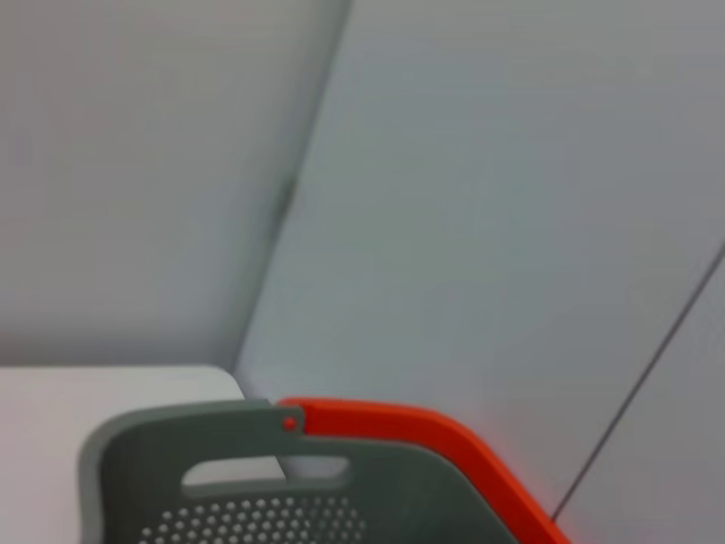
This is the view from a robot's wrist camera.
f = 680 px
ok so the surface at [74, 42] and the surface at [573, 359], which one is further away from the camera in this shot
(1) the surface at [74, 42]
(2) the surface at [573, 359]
1
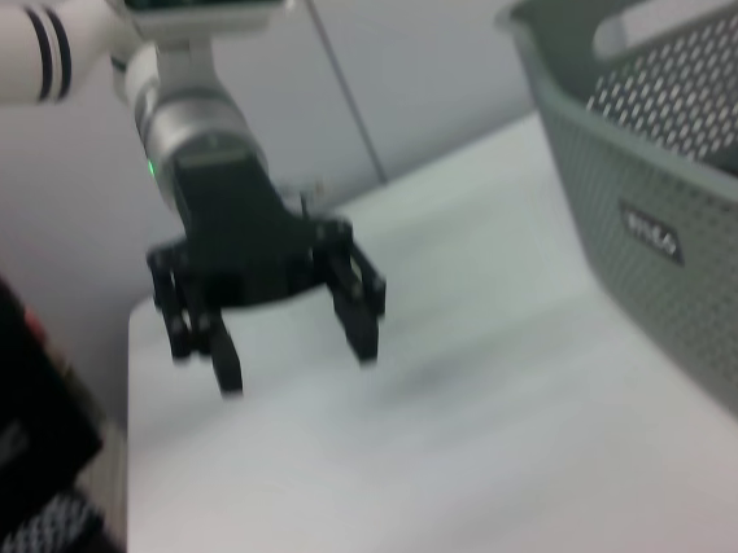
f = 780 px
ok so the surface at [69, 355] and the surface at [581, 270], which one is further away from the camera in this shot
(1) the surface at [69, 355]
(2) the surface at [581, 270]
1
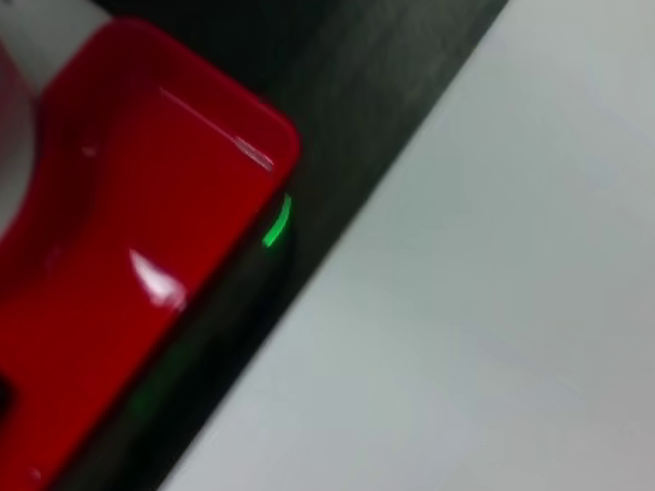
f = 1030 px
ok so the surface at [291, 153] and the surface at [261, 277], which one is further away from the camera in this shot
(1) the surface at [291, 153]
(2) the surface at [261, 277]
2
